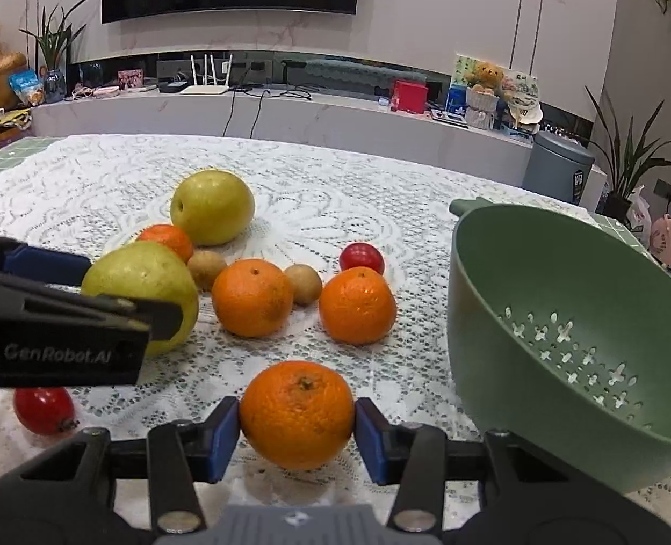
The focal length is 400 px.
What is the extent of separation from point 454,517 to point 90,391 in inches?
7.51

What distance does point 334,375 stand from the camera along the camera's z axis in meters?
0.135

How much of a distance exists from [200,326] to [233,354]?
0.032 m

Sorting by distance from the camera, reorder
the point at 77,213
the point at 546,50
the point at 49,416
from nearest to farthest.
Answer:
the point at 49,416 → the point at 77,213 → the point at 546,50

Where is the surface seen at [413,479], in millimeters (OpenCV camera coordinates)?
(16, 40, 71)

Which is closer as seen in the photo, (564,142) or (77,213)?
(77,213)

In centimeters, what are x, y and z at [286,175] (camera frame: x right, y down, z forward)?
(-5.6, -11.2, 45.6)

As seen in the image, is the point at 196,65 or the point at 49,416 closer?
the point at 49,416

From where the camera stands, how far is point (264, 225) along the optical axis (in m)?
0.347

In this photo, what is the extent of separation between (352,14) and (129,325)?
1.708 metres

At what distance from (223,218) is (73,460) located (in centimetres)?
23.0

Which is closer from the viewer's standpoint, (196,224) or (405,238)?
(196,224)

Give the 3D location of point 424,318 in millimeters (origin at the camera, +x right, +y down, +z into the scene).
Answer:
(60, 30, 266)

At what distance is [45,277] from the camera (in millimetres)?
169

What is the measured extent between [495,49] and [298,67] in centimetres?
88.8

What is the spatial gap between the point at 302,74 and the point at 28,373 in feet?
6.109

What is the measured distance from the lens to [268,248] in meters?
0.316

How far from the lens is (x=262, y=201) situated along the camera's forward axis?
1.277 feet

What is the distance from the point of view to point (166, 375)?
196 millimetres

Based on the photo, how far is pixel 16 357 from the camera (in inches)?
2.84

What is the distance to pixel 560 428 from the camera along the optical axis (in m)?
0.119

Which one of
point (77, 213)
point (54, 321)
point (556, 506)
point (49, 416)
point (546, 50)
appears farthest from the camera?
point (546, 50)

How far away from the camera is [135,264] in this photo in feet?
0.585
